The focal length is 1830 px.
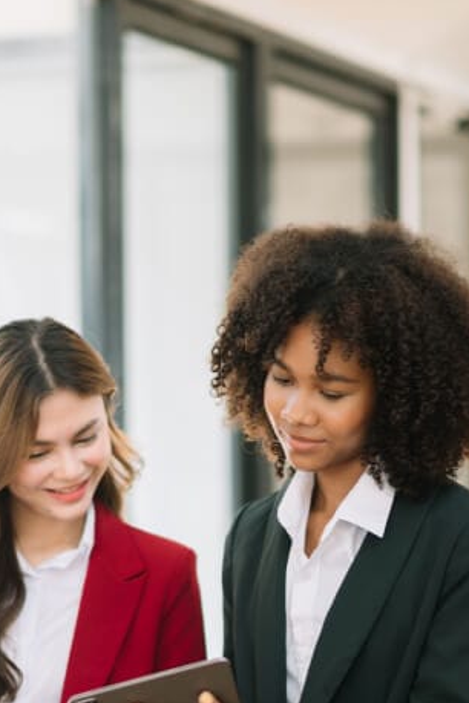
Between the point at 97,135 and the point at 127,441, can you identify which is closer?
the point at 127,441

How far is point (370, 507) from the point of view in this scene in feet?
6.70

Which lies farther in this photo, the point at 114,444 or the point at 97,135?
the point at 97,135

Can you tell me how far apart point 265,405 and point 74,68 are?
2.32 metres

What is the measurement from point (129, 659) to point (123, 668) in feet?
0.04

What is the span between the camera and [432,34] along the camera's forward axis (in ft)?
19.2

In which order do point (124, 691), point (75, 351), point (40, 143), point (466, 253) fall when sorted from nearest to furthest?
point (124, 691) → point (75, 351) → point (40, 143) → point (466, 253)

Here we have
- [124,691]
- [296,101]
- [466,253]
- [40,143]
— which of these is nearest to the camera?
[124,691]

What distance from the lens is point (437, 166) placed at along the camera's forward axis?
6492 mm

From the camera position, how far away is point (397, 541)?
2.01 m

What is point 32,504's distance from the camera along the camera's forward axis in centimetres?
228

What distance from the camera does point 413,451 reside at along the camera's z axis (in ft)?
6.75

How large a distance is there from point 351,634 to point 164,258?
2850 millimetres

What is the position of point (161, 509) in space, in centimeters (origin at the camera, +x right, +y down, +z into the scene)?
(-19, 41, 472)

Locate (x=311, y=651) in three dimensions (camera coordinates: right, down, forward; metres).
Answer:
(0.09, 0.33, 2.03)

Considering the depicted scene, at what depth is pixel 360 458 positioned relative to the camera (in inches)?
82.0

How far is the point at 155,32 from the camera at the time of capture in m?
4.57

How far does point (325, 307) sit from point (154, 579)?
414 mm

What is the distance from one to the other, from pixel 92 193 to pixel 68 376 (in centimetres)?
207

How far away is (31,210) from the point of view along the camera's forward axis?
4111 mm

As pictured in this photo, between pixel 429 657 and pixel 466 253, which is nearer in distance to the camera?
pixel 429 657

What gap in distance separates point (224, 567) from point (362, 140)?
3.96 meters

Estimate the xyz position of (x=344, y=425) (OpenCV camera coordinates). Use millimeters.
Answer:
(122, 82, 2042)
